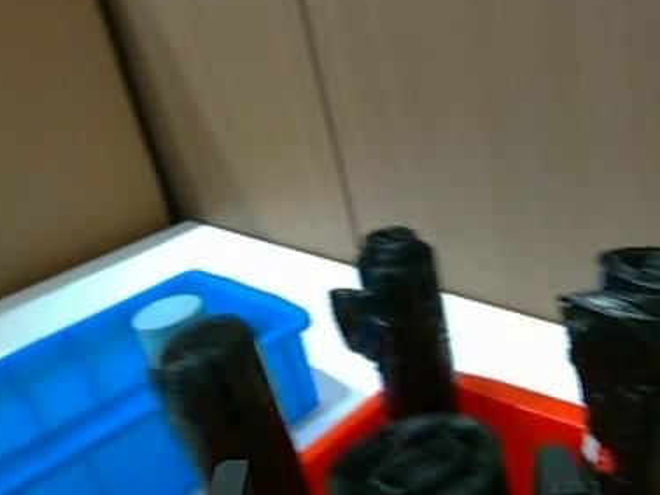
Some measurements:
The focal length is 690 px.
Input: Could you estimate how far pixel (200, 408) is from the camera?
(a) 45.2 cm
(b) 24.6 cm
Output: (b)
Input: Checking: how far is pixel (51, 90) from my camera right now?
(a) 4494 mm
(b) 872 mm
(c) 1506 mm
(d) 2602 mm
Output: (b)
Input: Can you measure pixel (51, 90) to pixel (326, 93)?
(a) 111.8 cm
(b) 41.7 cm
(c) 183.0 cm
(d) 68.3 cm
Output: (b)
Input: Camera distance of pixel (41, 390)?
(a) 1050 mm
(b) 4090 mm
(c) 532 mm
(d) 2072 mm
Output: (c)
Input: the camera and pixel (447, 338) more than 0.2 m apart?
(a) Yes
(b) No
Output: (a)
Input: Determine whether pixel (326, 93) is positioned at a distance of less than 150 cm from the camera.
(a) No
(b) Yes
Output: (b)
